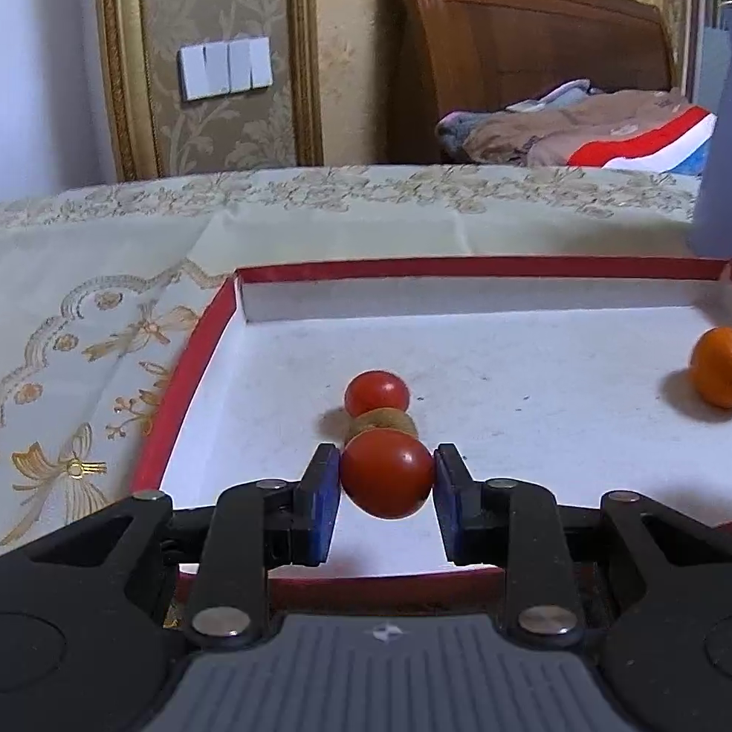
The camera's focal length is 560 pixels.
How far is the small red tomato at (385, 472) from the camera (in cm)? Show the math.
Real span ≈ 2.3 cm
Edges: (366, 511), (405, 433)
Span in the image = √((405 - 366)² + (511 - 433)²) = 87 px
Depth = focal length × real span / span in the image = 560 × 2.3 / 87 = 14.8 cm
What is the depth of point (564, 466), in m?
0.224
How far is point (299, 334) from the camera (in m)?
0.309
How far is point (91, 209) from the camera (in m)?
0.518
